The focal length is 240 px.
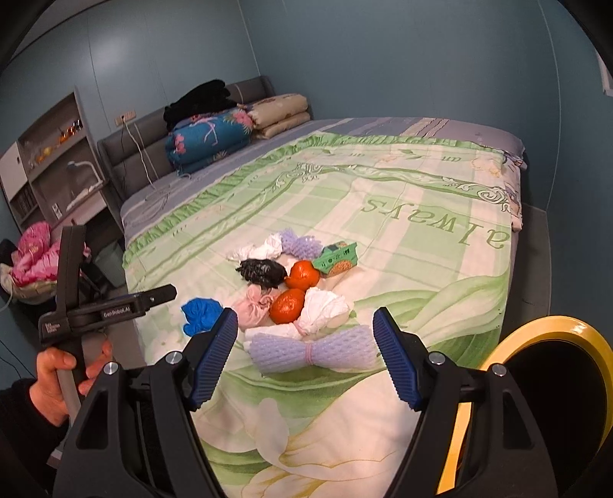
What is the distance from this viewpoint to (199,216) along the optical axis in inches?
30.66

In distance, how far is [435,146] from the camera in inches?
26.76

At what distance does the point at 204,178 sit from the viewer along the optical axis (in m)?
1.232

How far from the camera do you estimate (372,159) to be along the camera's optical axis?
2.492 ft

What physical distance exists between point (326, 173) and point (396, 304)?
0.545 metres

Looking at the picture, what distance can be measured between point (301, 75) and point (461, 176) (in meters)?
1.965

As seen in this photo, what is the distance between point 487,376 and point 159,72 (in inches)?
101.95

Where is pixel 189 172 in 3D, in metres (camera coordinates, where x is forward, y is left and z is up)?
(1.458, 0.824, 0.540)

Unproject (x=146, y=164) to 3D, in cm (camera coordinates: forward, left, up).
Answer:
(155.3, 134.0, 70.9)

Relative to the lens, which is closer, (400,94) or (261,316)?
(261,316)

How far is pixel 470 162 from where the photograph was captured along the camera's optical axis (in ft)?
1.847

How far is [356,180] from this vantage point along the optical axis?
63.9cm

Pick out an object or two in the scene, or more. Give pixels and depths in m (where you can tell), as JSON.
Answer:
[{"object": "lilac foam net", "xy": [314, 352]}, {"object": "black bag", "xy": [263, 271], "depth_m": 0.354}, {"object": "small green carton", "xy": [337, 261], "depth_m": 0.370}, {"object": "pink knotted bag", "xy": [252, 308], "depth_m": 0.329}]

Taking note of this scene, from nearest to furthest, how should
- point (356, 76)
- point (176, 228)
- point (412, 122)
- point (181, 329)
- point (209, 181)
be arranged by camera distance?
point (181, 329), point (176, 228), point (209, 181), point (412, 122), point (356, 76)

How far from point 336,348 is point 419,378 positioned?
0.184 metres

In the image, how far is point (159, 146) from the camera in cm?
159.1

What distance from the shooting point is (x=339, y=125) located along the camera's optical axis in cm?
151.7

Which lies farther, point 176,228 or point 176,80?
point 176,80
